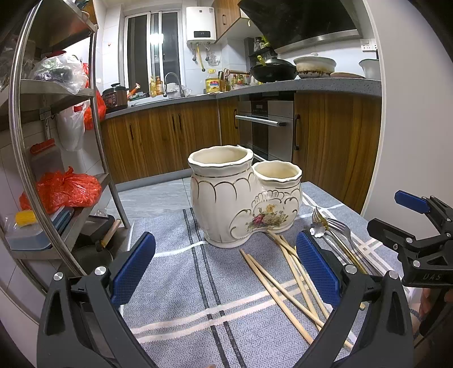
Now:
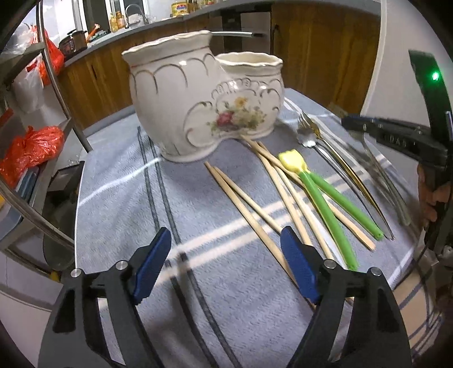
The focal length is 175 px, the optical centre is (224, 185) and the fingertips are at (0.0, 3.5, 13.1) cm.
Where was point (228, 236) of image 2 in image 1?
[254, 302]
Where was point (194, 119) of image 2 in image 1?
[238, 221]
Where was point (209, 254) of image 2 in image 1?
[241, 312]
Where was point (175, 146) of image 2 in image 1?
[220, 237]
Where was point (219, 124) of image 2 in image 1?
[254, 223]
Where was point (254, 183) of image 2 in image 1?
[276, 266]
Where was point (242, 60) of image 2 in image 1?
[272, 174]
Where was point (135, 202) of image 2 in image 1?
[185, 272]
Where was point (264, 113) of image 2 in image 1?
[286, 215]
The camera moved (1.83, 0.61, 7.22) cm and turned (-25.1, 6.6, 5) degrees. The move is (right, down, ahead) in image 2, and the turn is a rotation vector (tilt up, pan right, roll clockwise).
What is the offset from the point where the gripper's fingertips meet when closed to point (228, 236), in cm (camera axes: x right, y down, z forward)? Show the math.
Same point in image 1: (254, 302)
Lens distortion: too large to triangulate
Depth ≈ 13.9 cm
Right of the camera ≈ 0.3 cm
Down from the camera ≈ 4.2 cm
Offset = (right, down, depth) - fingertips = (0.3, 4.2, 13.9) - (0.0, 3.5, 13.1) = (0.3, 0.7, 0.8) cm
Would closing now pinch that exact spot? maybe
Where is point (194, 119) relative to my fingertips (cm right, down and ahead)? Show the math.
Same point in image 1: (238, 221)
Lens distortion: too large to triangulate
Depth ≈ 14.5 cm
Right of the camera ≈ -2.6 cm
Down from the camera ≈ -5.9 cm
Offset = (right, down, depth) - fingertips = (-2.6, -5.9, 14.5) - (0.0, 3.5, 13.1) = (-2.6, -9.4, 1.4) cm
Would closing now pinch that exact spot? no
